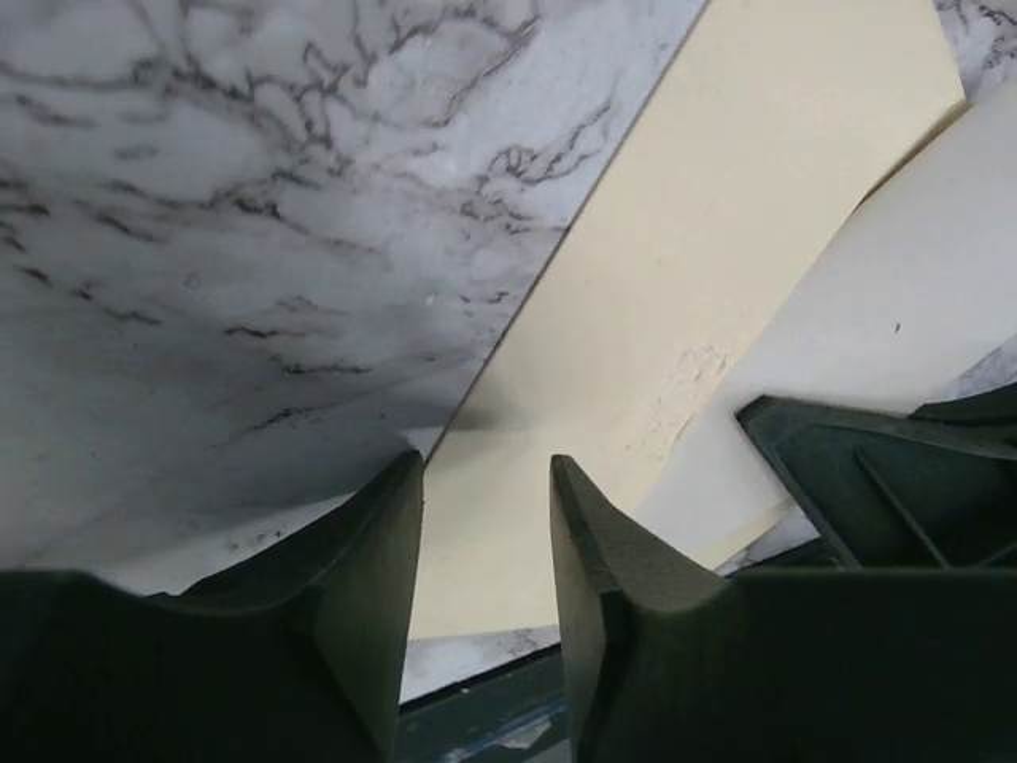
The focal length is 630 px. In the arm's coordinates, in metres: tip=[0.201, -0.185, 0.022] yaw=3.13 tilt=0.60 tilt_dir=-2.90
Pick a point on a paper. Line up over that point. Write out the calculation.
Paper: at (788, 102)
Going straight down, the gripper lands at: (463, 441)
Offset right in the picture ~ 0.089 m
Offset up in the picture ~ 0.067 m
Picture right, in the arm's axes = (cos(yaw), sin(yaw)) = (cos(3.13), sin(3.13)) = (-1.000, 0.012)
Picture up, in the arm's axes = (-sin(yaw), cos(yaw)) = (-0.012, -1.000)
Move = offset right * picture right + offset up * picture up = 0.089 * (-1.000, 0.012) + 0.067 * (-0.012, -1.000) = (-0.090, -0.066) m
Goal = tip + move = (0.201, -0.185) + (-0.090, -0.066) = (0.111, -0.251) m
Distance to move = sqrt((-0.090)**2 + (-0.066)**2) = 0.112 m
Already lined up (within 0.02 m)? 0.112 >= 0.02, so no
